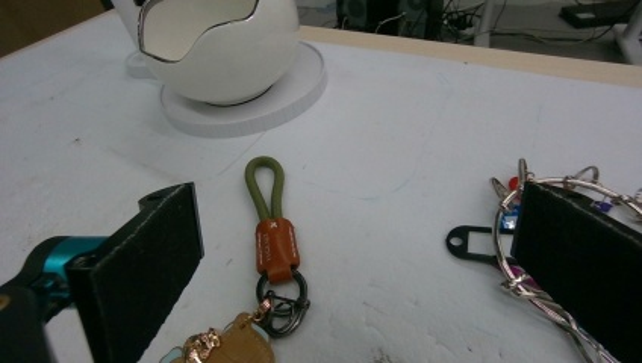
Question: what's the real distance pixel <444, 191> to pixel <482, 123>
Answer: Roughly 8.3 centimeters.

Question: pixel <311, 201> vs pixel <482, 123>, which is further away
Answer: The farther one is pixel <482, 123>.

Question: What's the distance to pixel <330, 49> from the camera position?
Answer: I'd estimate 37.7 centimeters.

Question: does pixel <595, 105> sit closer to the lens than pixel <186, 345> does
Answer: no

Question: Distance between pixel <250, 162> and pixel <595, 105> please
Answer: Close to 27.8 centimeters.

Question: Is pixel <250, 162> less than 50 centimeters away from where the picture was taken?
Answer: yes

